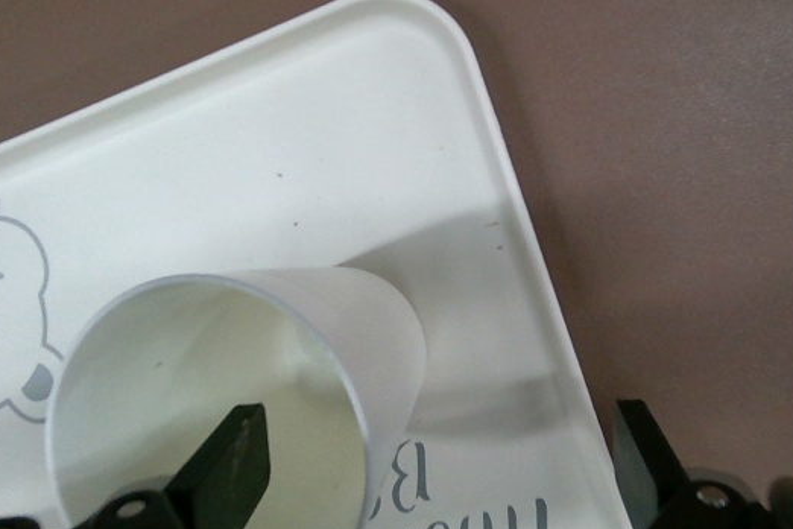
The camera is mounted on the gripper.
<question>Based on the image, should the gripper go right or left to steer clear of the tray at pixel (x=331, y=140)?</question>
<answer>right</answer>
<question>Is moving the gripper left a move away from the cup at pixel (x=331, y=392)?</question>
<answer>nope</answer>
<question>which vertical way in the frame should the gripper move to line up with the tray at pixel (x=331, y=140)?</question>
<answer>up</answer>
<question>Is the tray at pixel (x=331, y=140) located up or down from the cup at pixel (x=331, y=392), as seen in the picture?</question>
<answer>up</answer>
